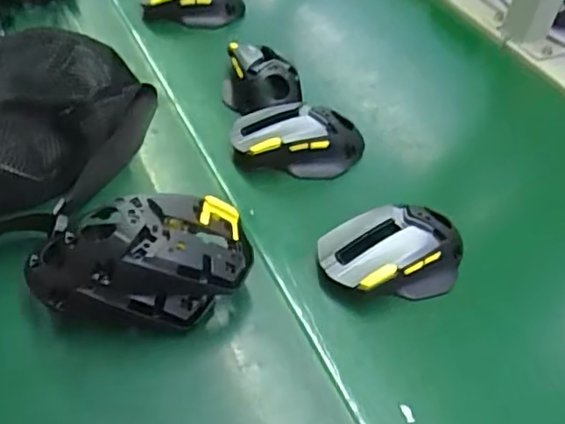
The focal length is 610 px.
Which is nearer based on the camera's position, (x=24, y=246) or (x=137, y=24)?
(x=24, y=246)

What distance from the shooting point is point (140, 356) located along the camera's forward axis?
14.77 inches

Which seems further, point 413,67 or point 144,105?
point 413,67

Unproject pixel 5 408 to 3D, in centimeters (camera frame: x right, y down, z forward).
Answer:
(-16.2, 11.5, 35.4)

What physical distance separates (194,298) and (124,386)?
70mm

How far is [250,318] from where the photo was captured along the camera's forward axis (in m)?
0.409

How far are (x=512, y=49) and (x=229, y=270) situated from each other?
487 mm

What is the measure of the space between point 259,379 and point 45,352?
0.135 metres

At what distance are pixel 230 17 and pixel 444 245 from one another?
38.9 centimetres

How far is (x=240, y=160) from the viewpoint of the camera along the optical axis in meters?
0.530

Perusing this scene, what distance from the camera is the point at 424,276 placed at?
0.437 meters

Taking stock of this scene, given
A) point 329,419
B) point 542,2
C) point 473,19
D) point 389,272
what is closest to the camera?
point 329,419

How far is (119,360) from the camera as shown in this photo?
374 mm

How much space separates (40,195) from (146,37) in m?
0.276

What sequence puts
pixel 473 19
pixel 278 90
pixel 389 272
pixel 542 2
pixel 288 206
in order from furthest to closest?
pixel 473 19 > pixel 542 2 > pixel 278 90 > pixel 288 206 > pixel 389 272

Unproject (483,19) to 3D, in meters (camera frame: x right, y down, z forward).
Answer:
(0.241, -0.230, 0.732)

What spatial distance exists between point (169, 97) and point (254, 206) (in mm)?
156

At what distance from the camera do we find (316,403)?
0.370 metres

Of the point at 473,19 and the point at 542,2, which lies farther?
the point at 473,19

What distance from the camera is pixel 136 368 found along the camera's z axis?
1.216 feet

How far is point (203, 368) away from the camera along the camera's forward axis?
0.378 m

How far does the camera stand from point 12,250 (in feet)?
1.405

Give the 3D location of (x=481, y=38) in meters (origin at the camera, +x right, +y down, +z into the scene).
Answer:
(0.241, -0.210, 0.741)
